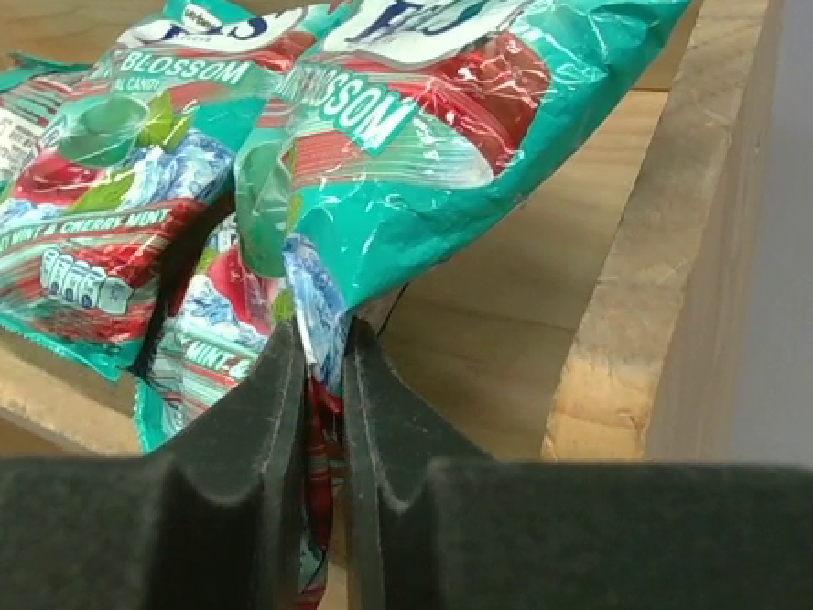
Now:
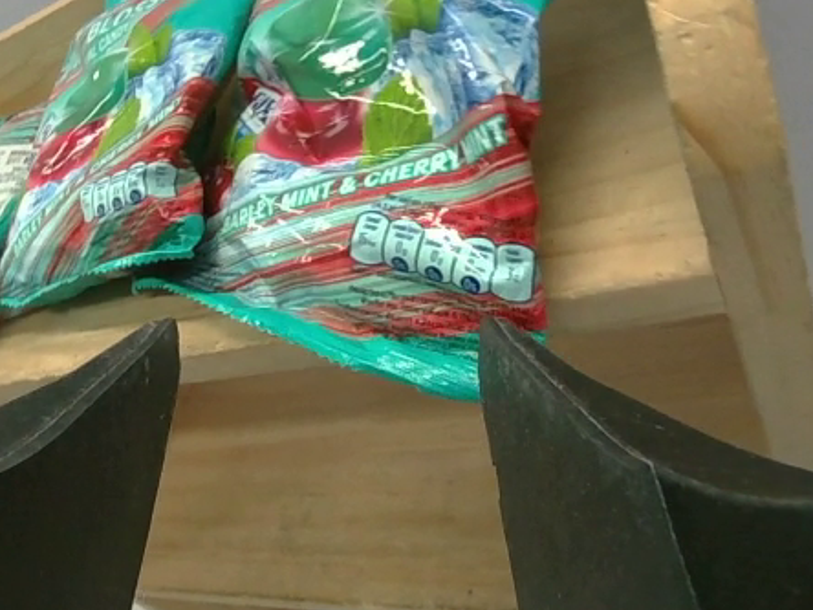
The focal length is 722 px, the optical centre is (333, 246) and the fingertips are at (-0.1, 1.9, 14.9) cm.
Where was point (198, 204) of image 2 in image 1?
[144, 325]
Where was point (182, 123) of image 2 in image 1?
[156, 245]
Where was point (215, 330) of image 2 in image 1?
[119, 438]
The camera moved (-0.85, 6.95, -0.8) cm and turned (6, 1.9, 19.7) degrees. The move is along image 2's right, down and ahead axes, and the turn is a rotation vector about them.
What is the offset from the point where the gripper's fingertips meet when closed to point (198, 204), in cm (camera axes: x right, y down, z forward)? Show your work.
Same point in image 1: (144, 325)
Lens distortion: small
Without the rotation = (144, 325) rotated by (-6, -1.9, -19.7) degrees = (166, 468)
Shift in y = 468 - 204 = 264 px
Pixels from centre = 468 - 246 = 222 px
Depth = (focal length * move down - pixels from centre * move ahead) / shift = (722 * 6.95 - 222 * (-0.8)) / 264 = (5017.9 - (-177.6)) / 264 = 5195.5 / 264 = 19.7 cm
Right of the camera = (x - centre x) * depth / focal length = (198 - 333) * 19.7 / 722 = -3.7 cm
Down from the camera = (y - centre y) * depth / focal length = (204 - 246) * 19.7 / 722 = -1.1 cm
From the fingertips = (right, down, depth) - fingertips = (-3.7, -1.1, 19.7) - (-0.1, 1.9, 14.9) = (-3.6, -3.0, 4.8) cm
Between the fingers? no
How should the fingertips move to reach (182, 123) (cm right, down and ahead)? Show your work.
Same point in image 1: (156, 245)
Lens distortion: small
Without the rotation = (156, 245) rotated by (-6, -1.9, -19.7) degrees = (152, 385)
Shift in y = 385 - 123 = 262 px
Pixels from centre = 385 - 246 = 139 px
Depth = (focal length * move down - pixels from centre * move ahead) / shift = (722 * 6.95 - 139 * (-0.8)) / 262 = (5017.9 - (-111.2)) / 262 = 5129.1 / 262 = 19.6 cm
Right of the camera = (x - centre x) * depth / focal length = (182 - 333) * 19.6 / 722 = -4.1 cm
Down from the camera = (y - centre y) * depth / focal length = (123 - 246) * 19.6 / 722 = -3.3 cm
From the fingertips = (right, down, depth) - fingertips = (-4.1, -3.3, 19.6) - (-0.1, 1.9, 14.9) = (-4.0, -5.2, 4.7) cm
Between the fingers? no
